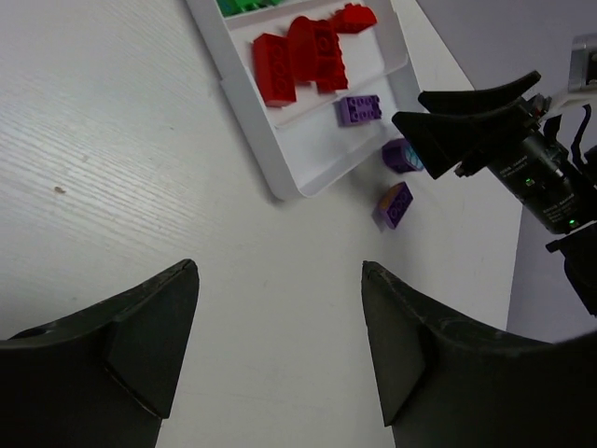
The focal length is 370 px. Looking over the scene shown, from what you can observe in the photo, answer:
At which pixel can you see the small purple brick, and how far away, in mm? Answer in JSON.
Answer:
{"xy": [395, 205], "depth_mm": 487}

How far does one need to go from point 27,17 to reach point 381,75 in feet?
1.28

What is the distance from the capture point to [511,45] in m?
0.59

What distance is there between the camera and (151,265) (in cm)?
30.2

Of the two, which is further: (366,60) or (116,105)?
(366,60)

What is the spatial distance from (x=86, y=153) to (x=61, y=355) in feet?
0.83

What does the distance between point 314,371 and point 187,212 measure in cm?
23.6

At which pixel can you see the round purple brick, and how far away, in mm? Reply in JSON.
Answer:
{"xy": [403, 154], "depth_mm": 485}

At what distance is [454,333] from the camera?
0.246 ft

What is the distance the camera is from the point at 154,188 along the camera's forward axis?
0.30 m

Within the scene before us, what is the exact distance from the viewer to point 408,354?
0.09 m

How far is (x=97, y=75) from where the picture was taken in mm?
278

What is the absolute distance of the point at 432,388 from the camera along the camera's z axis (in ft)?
0.24

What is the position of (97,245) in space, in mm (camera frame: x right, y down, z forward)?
(-147, 13, 276)

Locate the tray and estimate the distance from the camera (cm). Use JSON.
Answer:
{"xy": [238, 112], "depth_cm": 34.8}

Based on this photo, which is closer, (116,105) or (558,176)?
(116,105)

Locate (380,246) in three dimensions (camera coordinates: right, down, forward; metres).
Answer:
(0.121, 0.026, 0.500)

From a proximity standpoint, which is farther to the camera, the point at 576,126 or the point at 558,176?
the point at 576,126

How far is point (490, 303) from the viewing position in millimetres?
730

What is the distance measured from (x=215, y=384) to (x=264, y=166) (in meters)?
0.21
